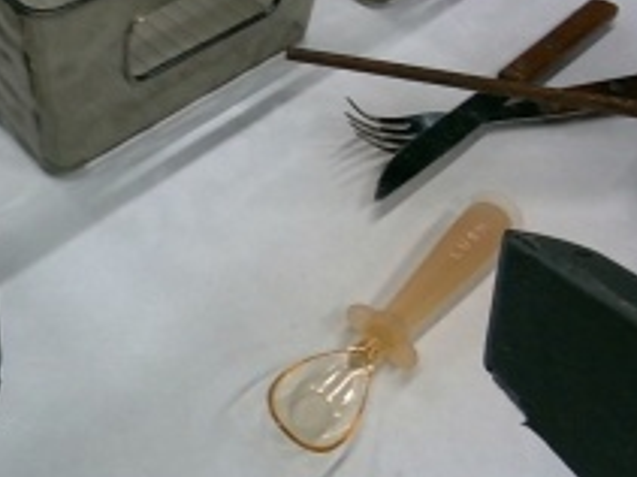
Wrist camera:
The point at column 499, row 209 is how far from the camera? Approx. 26.1 cm.
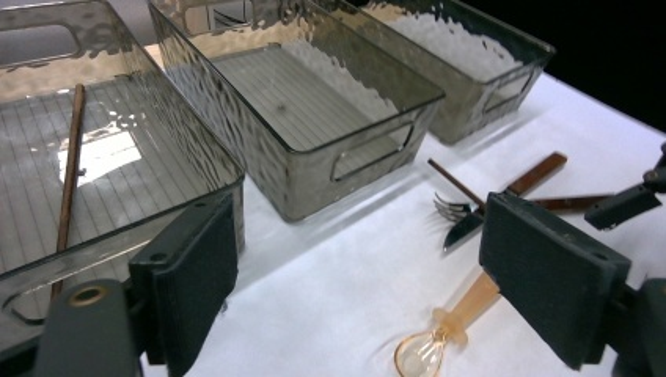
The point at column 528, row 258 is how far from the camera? Approx. 8.0 cm.
